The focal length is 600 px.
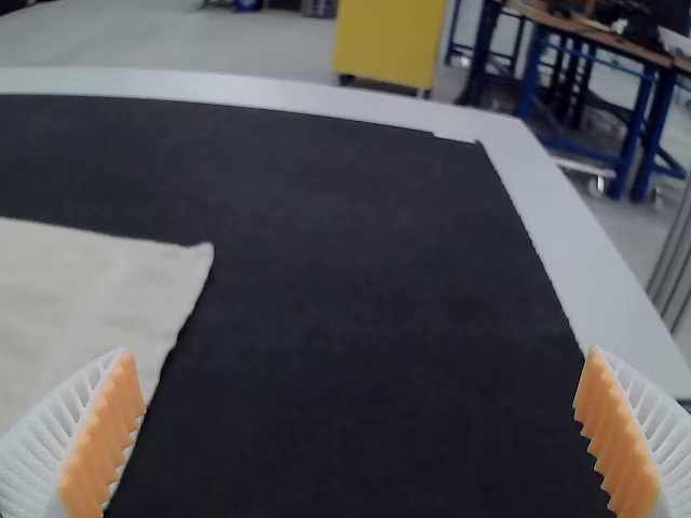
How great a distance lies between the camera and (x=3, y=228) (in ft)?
1.554

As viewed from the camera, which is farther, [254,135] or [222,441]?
[254,135]

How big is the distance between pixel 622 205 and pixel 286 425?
3134 millimetres

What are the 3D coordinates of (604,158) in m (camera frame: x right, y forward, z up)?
(1.475, 3.169, 0.671)

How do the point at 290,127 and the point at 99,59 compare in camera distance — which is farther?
the point at 99,59

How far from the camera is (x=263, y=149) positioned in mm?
728

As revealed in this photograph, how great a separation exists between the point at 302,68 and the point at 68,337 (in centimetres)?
406.8

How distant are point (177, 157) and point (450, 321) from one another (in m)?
0.396

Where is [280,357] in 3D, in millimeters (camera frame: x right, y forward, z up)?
(-50, 400, -58)

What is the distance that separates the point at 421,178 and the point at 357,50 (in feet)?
10.704

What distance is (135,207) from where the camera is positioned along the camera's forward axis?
1.809ft

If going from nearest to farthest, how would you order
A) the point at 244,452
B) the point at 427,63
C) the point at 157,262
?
the point at 244,452
the point at 157,262
the point at 427,63

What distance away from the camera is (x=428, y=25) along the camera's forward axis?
348.2 centimetres

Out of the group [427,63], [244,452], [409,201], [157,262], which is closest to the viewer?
[244,452]

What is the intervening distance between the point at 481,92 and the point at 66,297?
4012 mm

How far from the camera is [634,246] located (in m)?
2.571

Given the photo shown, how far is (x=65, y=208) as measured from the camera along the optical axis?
527 millimetres

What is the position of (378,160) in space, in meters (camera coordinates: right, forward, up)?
(0.032, 0.753, 0.143)

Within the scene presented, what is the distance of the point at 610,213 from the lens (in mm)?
2887

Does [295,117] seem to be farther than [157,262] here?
Yes

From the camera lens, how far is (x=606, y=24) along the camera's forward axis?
9.589ft

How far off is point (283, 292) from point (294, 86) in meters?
0.663

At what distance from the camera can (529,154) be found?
35.41 inches
